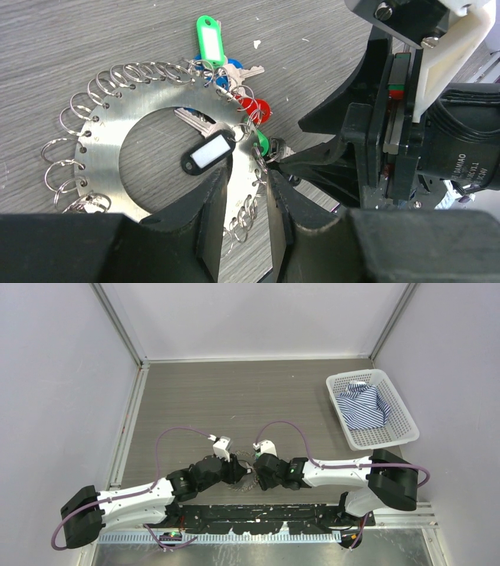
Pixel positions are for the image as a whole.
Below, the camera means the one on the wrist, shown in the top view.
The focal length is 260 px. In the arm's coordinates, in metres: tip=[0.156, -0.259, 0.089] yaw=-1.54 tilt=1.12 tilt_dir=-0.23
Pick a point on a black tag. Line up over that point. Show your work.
Black tag: at (207, 152)
Where the gripper would land: (205, 178)
Gap right in the picture ≈ -0.002 m
Gap up in the picture ≈ 0.021 m
Picture right, in the arm's axes = (cos(yaw), sin(yaw)) = (cos(-1.54), sin(-1.54)) = (0.031, -1.000)
Picture up, in the arm's axes = (-sin(yaw), cos(yaw)) = (1.000, 0.031)
Move = gap right × picture right + gap up × picture up = -0.002 × (0.031, -1.000) + 0.021 × (1.000, 0.031) = (0.021, 0.003) m
New position = tip + move = (0.156, -0.259) + (0.021, 0.003) = (0.177, -0.256) m
Distance to move = √(0.021² + 0.003²) = 0.021 m
Lined up before the move (within 0.02 m)? 0.021 ≥ 0.02, so no
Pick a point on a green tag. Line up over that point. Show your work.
Green tag: at (211, 38)
Where the gripper would land: (205, 178)
Gap right in the picture ≈ -0.004 m
Gap up in the picture ≈ 0.119 m
Picture right, in the arm's axes = (cos(yaw), sin(yaw)) = (cos(-1.54), sin(-1.54)) = (0.031, -1.000)
Picture up, in the arm's axes = (-sin(yaw), cos(yaw)) = (1.000, 0.031)
Move = gap right × picture right + gap up × picture up = -0.004 × (0.031, -1.000) + 0.119 × (1.000, 0.031) = (0.119, 0.008) m
New position = tip + move = (0.156, -0.259) + (0.119, 0.008) = (0.275, -0.251) m
Distance to move = √(0.119² + 0.008²) = 0.119 m
Lined up before the move (within 0.02 m)? 0.119 ≥ 0.02, so no
